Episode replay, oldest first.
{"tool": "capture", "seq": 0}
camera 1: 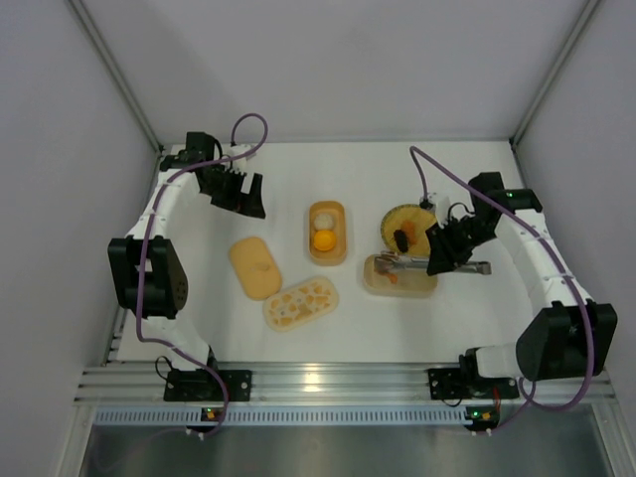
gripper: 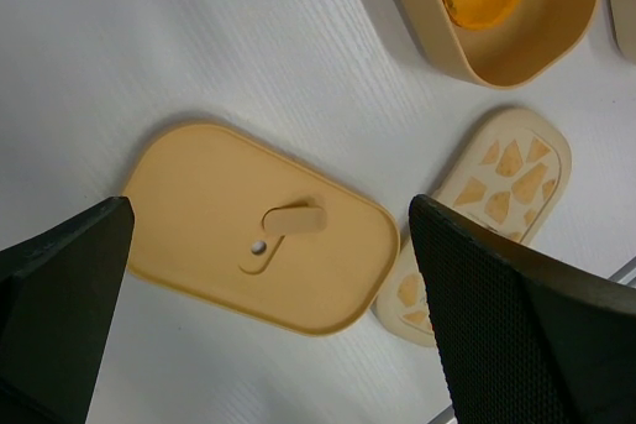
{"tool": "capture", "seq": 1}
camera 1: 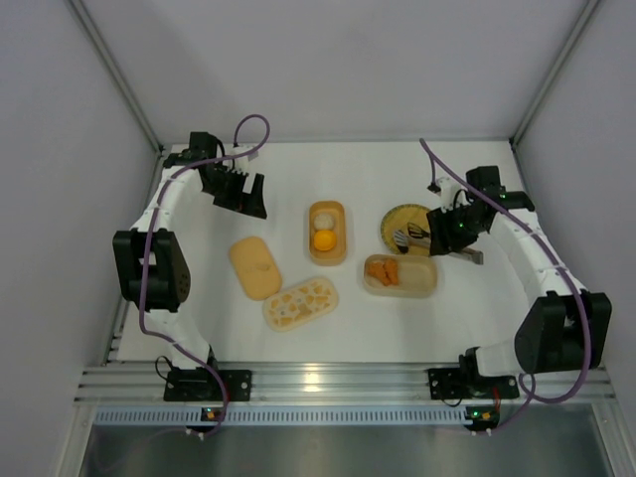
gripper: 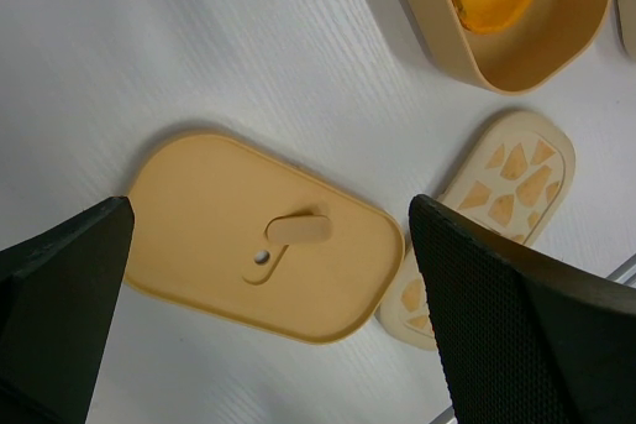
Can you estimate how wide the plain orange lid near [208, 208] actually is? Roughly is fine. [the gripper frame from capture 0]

10 cm

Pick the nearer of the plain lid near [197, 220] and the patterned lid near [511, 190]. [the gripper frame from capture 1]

the plain lid

